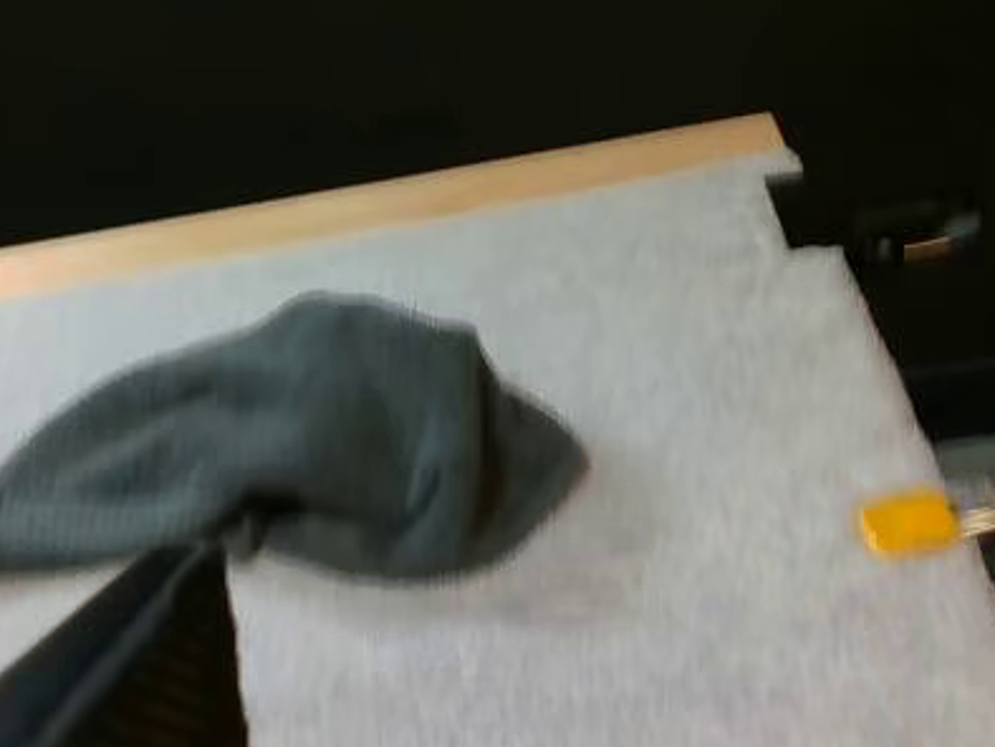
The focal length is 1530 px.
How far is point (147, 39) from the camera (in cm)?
98.3
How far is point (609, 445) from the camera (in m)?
0.61
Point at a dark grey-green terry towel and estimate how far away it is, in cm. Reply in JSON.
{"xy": [347, 437], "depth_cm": 57.5}
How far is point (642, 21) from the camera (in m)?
0.99
